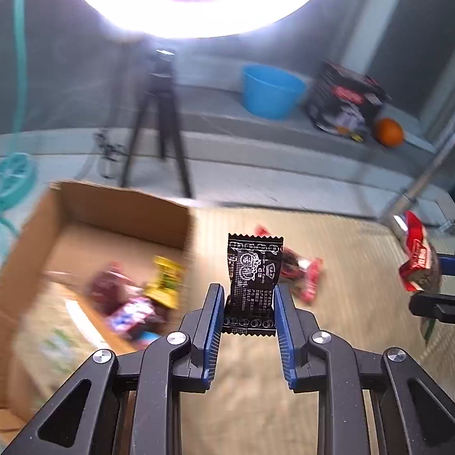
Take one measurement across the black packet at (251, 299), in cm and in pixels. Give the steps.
Actual span ≈ 5.0 cm
Edges: (249, 334), (256, 236)
Span in pixels = sqrt((256 - 249)^2 + (334 - 236)^2) = 98 px
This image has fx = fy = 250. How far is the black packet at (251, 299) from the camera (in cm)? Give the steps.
Distance = focal length * actual span / span in pixels = 250 * 5.0 / 98 = 12.8 cm
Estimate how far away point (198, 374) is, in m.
0.068
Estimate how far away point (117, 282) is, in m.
0.195
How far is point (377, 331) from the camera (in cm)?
26.1
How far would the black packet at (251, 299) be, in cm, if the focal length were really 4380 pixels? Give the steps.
Distance = focal length * actual span / span in pixels = 4380 * 5.0 / 98 = 223.5 cm
